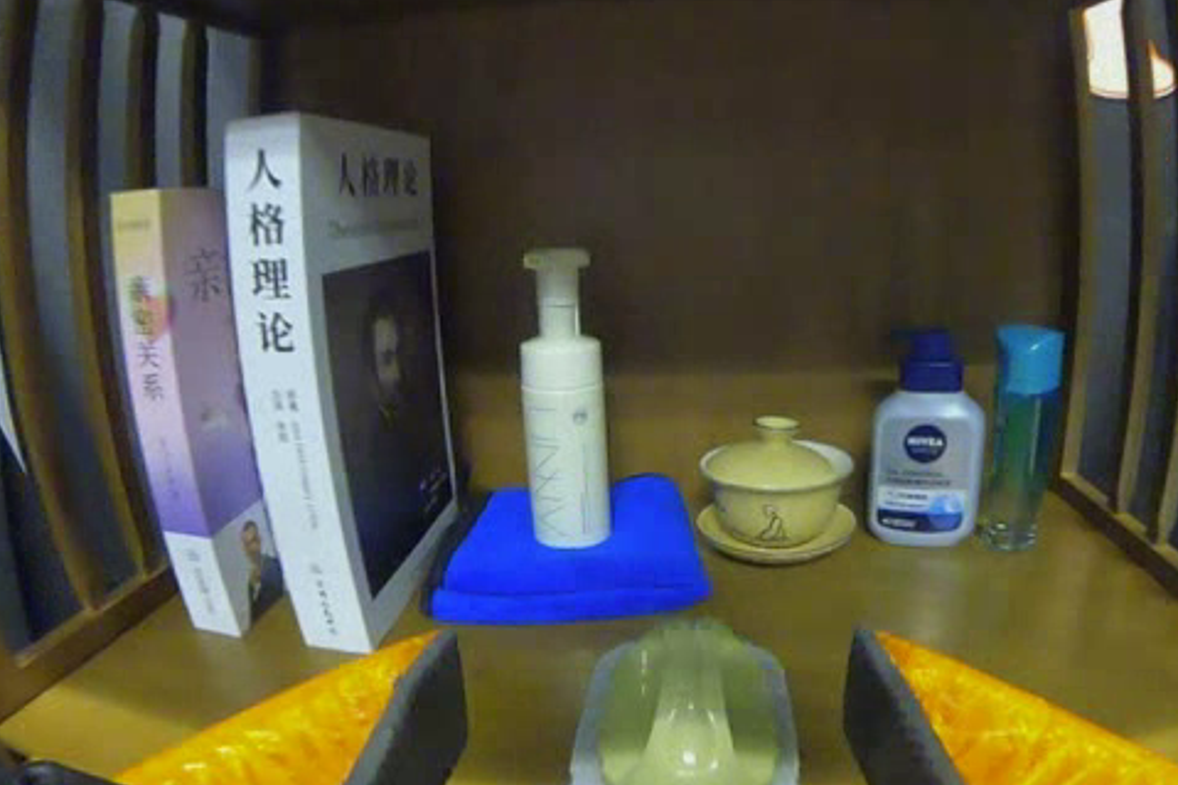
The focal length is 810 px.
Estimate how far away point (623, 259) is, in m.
0.49
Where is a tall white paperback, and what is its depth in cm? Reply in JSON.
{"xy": [330, 193], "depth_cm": 30.9}
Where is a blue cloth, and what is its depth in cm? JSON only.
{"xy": [517, 581], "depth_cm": 35.8}
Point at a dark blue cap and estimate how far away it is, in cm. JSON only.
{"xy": [933, 360], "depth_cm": 40.9}
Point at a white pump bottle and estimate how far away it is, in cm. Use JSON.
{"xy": [561, 353], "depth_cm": 40.3}
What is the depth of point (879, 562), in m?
0.41
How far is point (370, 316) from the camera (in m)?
0.35
